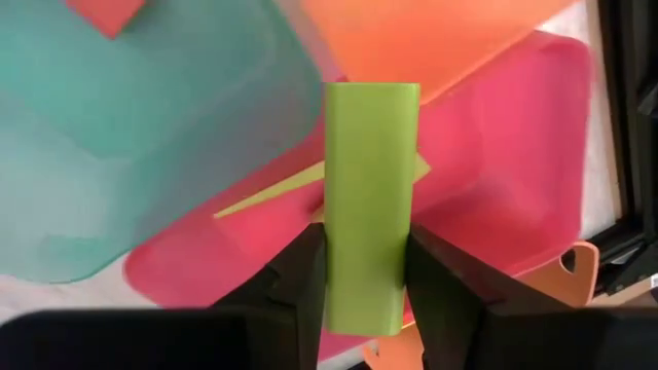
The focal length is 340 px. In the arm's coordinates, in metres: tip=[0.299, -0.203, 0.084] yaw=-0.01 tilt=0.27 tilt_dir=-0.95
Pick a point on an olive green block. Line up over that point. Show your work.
Olive green block: at (371, 210)
Going straight down, the gripper lands at: (358, 242)
Error right in the picture ≈ 0.001 m
Error up in the picture ≈ 0.019 m
Picture right, in the arm's axes = (cos(yaw), sin(yaw)) = (cos(-0.01), sin(-0.01)) = (1.000, -0.010)
Picture up, in the arm's axes = (-sin(yaw), cos(yaw)) = (0.010, 1.000)
Move = error right × picture right + error up × picture up = 0.001 × (1.000, -0.010) + 0.019 × (0.010, 1.000) = (0.001, 0.019) m
Goal = tip + move = (0.299, -0.203) + (0.001, 0.019) = (0.300, -0.184) m
Length of the move = √(0.001² + 0.019²) = 0.019 m
Already lined up (within 0.02 m)? 0.019 < 0.02, so yes
